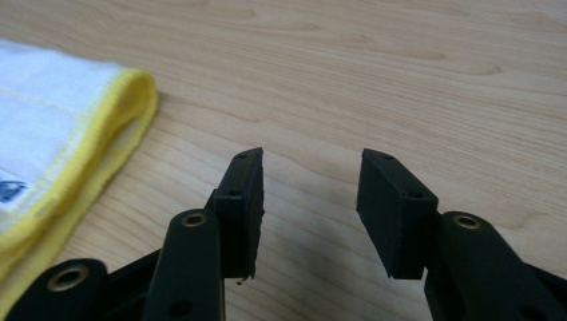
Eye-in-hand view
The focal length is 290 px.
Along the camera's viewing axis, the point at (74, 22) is 8.3 inches out.
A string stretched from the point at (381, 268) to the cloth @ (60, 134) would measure 5.6 inches.
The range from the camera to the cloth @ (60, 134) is 4.8 inches.
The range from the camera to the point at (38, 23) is 8.3 inches.
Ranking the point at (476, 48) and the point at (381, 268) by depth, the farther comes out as the point at (476, 48).
